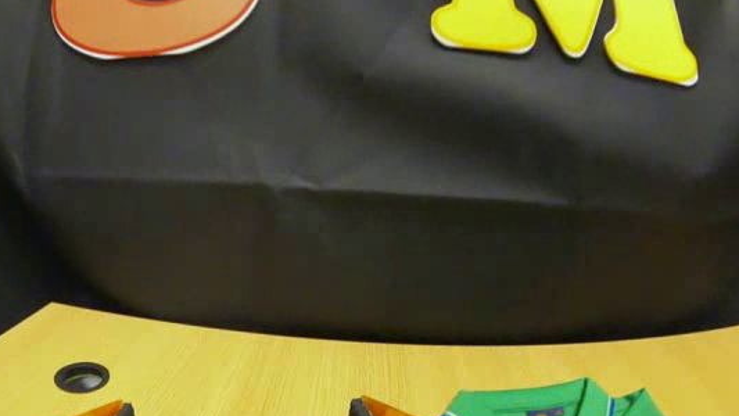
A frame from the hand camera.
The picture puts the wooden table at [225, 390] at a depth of 0.312 m.
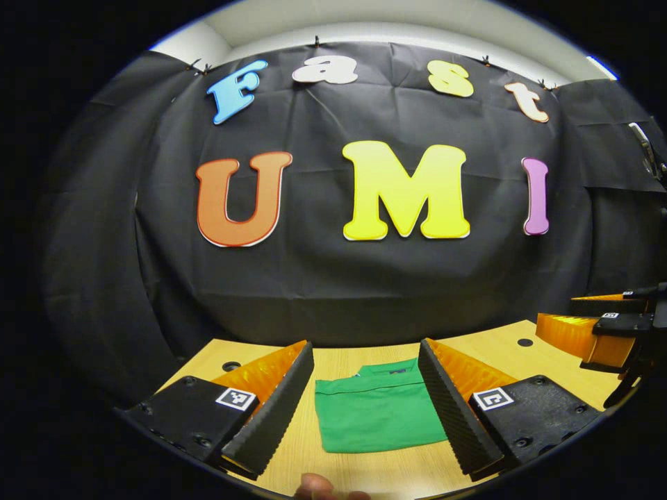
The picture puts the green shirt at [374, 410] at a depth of 0.296 m.
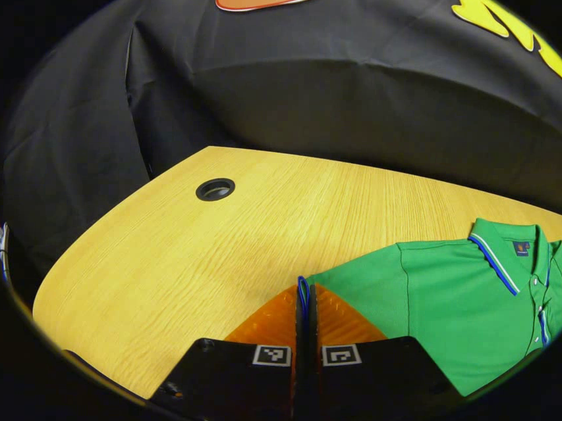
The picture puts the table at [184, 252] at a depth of 0.170 m.
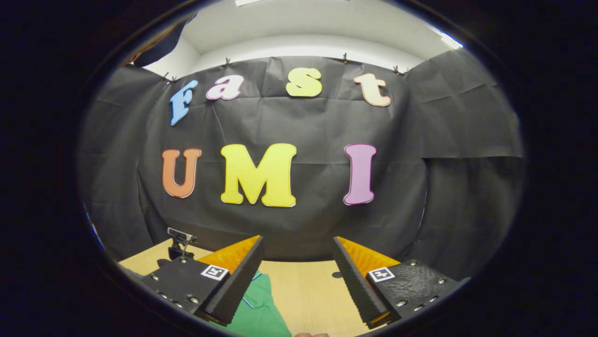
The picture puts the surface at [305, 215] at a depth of 0.626 m.
